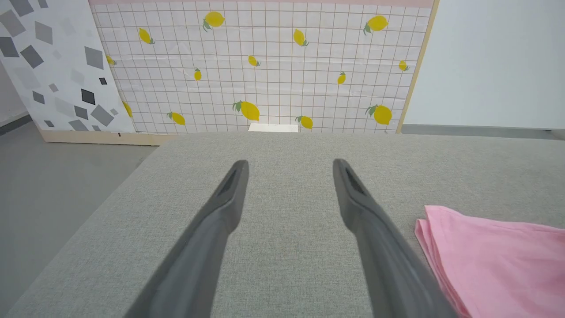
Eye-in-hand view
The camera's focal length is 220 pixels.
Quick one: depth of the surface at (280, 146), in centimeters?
41.7 centimeters.
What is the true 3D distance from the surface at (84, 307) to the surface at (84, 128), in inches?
45.8 inches.
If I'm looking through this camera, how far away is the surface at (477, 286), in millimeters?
199 millimeters.
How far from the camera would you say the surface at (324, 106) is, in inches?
35.9 inches.
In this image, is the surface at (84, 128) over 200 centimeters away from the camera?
No.
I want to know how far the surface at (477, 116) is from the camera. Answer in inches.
42.5 inches.
